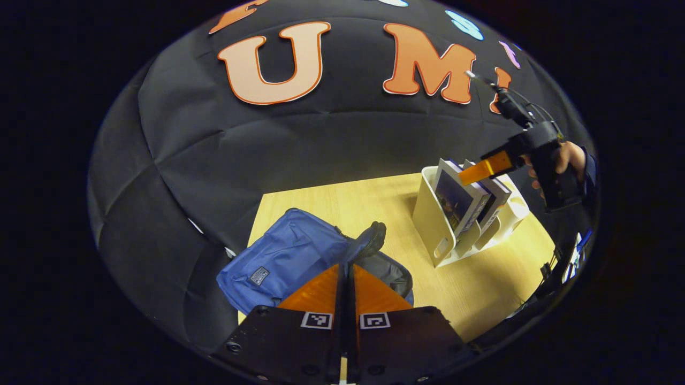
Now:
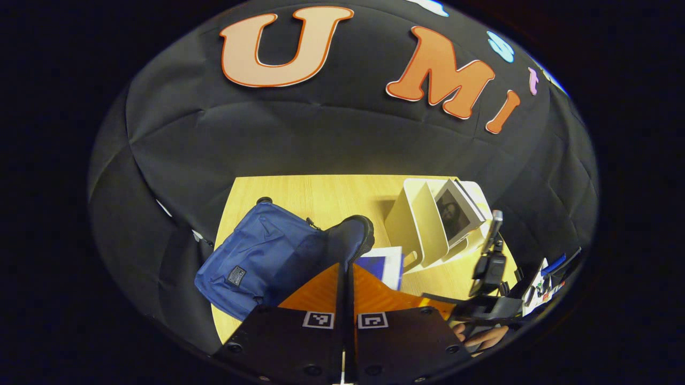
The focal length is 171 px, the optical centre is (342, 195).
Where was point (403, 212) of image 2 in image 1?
[427, 202]
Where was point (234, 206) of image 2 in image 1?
[263, 219]
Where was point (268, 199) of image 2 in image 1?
[297, 208]
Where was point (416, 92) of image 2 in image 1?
[411, 86]
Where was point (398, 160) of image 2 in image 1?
[416, 157]
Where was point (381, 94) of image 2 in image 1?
[381, 93]
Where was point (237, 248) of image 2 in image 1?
[265, 250]
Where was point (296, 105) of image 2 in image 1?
[307, 116]
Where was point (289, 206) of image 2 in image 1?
[317, 215]
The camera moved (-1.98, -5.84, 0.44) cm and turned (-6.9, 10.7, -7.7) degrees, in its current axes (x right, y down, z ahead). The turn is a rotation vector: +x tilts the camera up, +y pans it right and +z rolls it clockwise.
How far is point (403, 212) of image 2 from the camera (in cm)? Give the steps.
Same point in image 1: (427, 202)
Lens distortion: too large to triangulate
Estimated depth ≈ 43.0 cm
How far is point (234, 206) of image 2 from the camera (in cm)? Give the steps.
Same point in image 1: (263, 219)
Lens distortion: too large to triangulate
Estimated depth ≈ 50.3 cm
